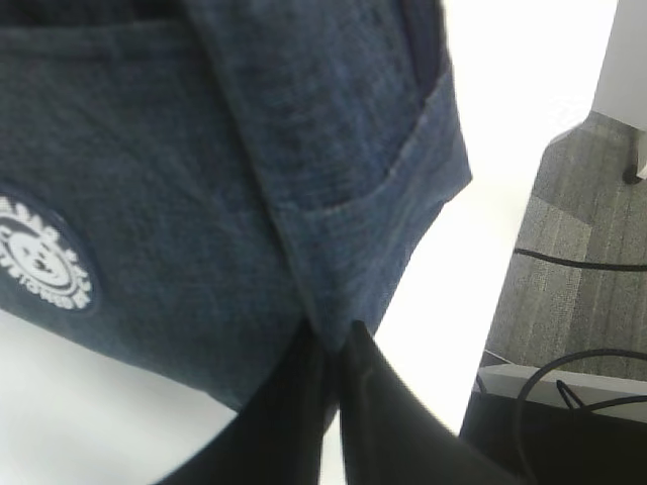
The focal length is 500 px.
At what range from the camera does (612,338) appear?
45.34 inches

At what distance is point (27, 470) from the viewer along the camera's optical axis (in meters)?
0.194

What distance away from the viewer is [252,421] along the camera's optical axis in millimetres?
76

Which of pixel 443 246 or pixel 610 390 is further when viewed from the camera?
pixel 610 390

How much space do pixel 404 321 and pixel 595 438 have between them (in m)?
0.380

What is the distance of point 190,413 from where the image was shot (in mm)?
215

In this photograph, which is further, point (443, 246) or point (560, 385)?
point (560, 385)

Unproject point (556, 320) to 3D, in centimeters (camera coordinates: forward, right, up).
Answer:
(112.8, 52.3, -21.2)

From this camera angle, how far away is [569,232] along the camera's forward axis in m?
1.226

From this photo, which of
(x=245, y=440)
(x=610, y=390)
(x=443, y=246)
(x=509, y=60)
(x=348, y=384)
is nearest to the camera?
(x=245, y=440)

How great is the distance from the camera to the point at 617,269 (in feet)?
1.326

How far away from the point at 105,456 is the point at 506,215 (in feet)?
0.801

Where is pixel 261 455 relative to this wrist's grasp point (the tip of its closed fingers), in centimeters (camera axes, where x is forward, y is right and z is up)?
(-5.3, -1.1, 0.5)

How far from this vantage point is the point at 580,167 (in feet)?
4.323

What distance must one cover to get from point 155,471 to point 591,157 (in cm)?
141.2

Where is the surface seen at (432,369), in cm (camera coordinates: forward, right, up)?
(25.1, 5.4, -7.2)

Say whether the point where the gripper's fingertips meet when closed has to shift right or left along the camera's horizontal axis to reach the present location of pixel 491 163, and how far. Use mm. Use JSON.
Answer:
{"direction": "right", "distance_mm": 103}

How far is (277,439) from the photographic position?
0.235 feet

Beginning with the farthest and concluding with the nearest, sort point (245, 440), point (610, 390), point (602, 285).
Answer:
point (602, 285) → point (610, 390) → point (245, 440)

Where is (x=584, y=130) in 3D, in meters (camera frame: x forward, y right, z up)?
(1.375, 0.714, 0.263)

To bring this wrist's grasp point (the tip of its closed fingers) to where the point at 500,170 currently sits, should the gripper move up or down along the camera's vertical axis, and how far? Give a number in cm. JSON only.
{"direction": "up", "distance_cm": 7.1}

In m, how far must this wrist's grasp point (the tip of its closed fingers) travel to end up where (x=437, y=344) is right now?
0.150

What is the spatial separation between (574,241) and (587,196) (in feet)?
0.484

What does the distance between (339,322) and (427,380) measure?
0.156m

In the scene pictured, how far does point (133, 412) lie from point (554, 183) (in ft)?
4.169

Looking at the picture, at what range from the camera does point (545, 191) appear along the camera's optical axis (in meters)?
1.259

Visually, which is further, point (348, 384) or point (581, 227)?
point (581, 227)
